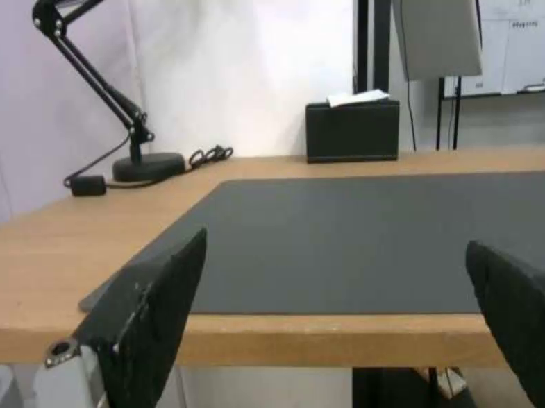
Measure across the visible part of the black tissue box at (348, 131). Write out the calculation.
Physical size ≈ 20.3 cm
Edges: (306, 133), (399, 129)
Size in the image = √((399 - 306)² + (133 - 129)²) = 93 px
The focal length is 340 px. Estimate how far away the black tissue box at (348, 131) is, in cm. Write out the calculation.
Distance from the camera = focal length × physical size / size in the image = 340 × 20.3 / 93 = 74.2 cm
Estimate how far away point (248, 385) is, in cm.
110.8
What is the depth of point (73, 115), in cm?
88.1
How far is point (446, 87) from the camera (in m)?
2.631
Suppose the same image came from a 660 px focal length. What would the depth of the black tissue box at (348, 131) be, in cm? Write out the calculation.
Distance from the camera = focal length × physical size / size in the image = 660 × 20.3 / 93 = 144.1 cm
